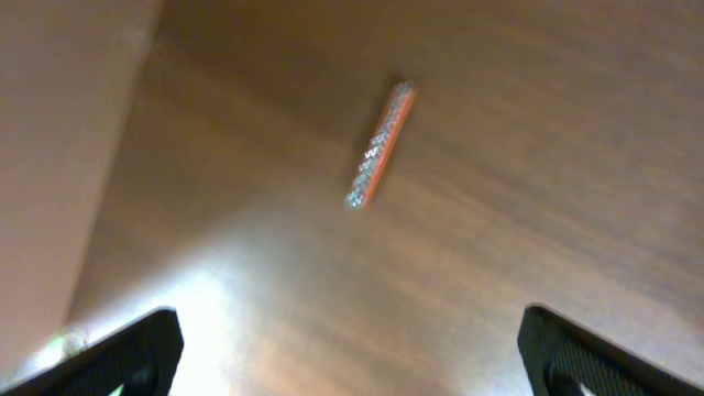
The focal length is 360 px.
**Question:** How far does the camera sit from pixel [512, 202]? In cm, please.
**Answer:** Maybe 32.5 cm.

**Question:** How far does the camera sit from pixel [328, 275]? In cm, please.
**Answer:** Maybe 37.4 cm.

**Question:** How far does the camera sit from pixel [408, 168]? In cm, please.
**Answer:** Maybe 34.0 cm.

**Question:** How far does the camera sit from pixel [477, 116]? In cm, please.
**Answer:** Maybe 32.1 cm.

**Question:** How far does the camera sit from pixel [530, 315]? In cm, please.
**Answer:** Maybe 9.0 cm.

